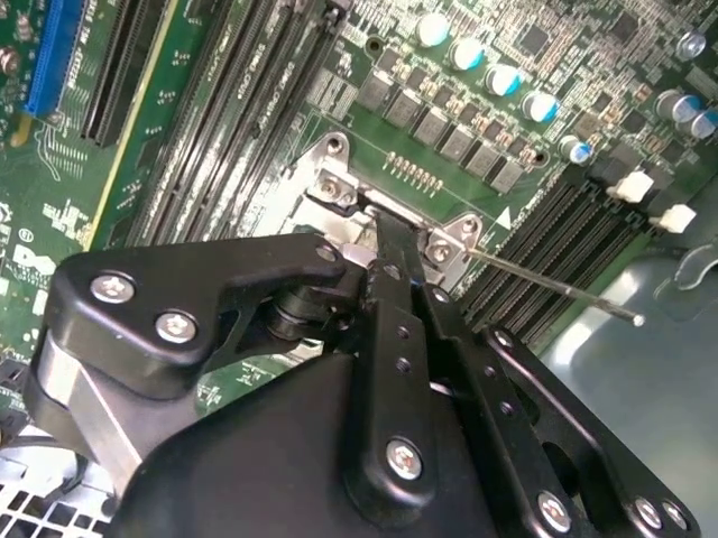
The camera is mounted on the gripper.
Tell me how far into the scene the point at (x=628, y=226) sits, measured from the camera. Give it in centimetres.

15.9 centimetres.

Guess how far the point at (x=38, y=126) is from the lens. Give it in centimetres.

14.6 centimetres.

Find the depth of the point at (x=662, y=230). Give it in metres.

0.149 metres.

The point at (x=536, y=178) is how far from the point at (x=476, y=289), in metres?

0.047 metres.

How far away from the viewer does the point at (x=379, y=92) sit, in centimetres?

13.6 centimetres.

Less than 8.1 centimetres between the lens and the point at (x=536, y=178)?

No.

